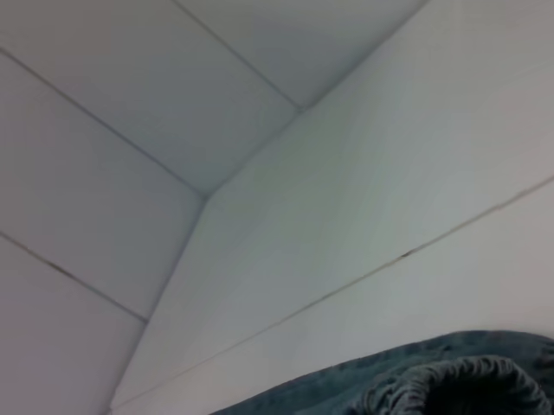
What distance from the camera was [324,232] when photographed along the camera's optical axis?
2.100ft

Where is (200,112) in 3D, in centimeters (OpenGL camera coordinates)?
(-16.1, 18.9, -103.2)

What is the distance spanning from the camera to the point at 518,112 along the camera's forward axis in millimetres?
464

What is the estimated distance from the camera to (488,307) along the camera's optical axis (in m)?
0.359

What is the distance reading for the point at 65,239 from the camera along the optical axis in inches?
39.46

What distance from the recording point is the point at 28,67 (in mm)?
1046

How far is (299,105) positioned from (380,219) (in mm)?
478

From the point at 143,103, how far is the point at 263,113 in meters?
0.245

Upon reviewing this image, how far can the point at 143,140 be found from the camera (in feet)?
3.665

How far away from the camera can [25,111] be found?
1.045 metres

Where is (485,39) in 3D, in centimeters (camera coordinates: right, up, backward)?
(22.7, 19.0, -59.2)

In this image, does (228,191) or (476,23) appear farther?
(228,191)

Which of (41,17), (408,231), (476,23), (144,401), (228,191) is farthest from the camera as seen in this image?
(228,191)

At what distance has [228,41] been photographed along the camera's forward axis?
0.912 meters

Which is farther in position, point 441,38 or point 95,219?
point 95,219

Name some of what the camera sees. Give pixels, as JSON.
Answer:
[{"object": "gathered waist", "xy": [459, 384]}]

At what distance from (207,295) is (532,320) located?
24.50 inches

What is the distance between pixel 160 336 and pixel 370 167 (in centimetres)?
53.5
